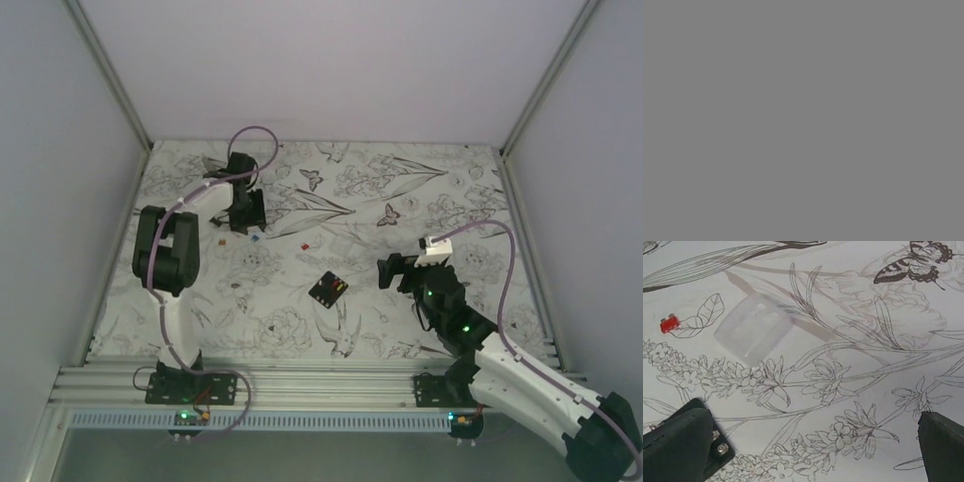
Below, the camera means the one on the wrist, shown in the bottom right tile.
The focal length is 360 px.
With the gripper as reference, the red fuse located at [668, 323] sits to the left.
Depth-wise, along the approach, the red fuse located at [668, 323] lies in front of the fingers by 20.1 cm.
